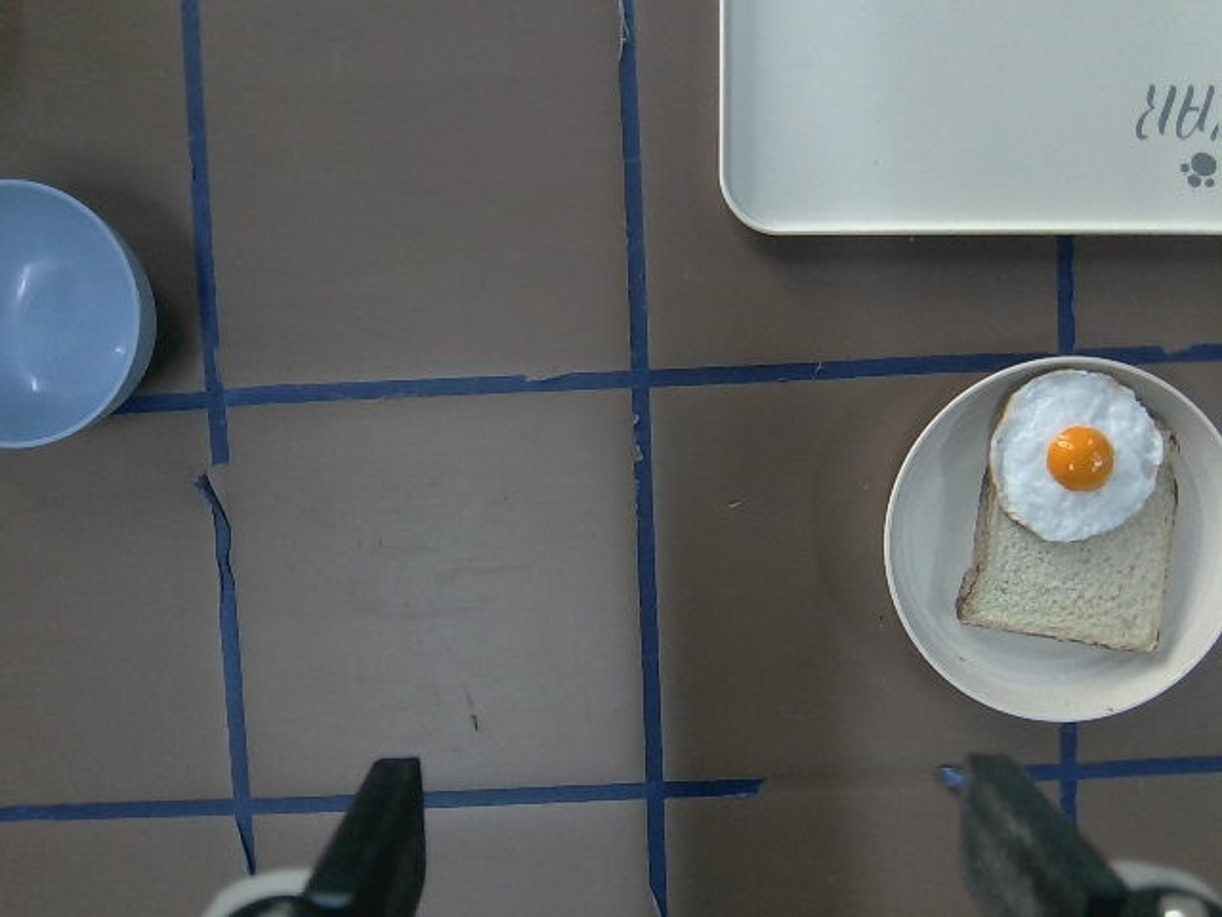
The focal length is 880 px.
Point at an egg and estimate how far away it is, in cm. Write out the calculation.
Location: (1075, 447)
Edge pixels: (1028, 528), (1119, 385)
Size in pixels = sqrt((1119 - 1028)^2 + (528 - 385)^2) = 169 px
Real size: about 9.0 cm
Distance from the camera = focal length * real size / size in pixels = 880 * 9.0 / 169 = 46.9 cm
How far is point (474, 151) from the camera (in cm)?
48.8
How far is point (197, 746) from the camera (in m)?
0.512
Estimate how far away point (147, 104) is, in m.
0.487
